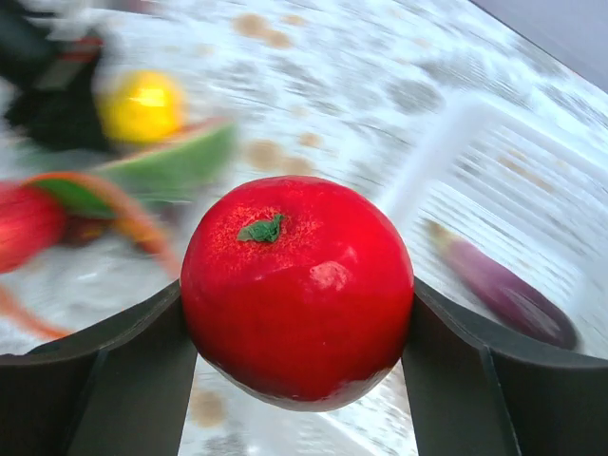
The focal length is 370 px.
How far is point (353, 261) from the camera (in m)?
0.10
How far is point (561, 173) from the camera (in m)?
0.43
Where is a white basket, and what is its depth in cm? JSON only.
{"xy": [499, 176], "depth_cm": 42.0}
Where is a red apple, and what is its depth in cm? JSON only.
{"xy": [32, 220], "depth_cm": 26.5}
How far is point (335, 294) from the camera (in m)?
0.10
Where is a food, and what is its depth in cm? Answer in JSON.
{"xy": [298, 275], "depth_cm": 9.7}
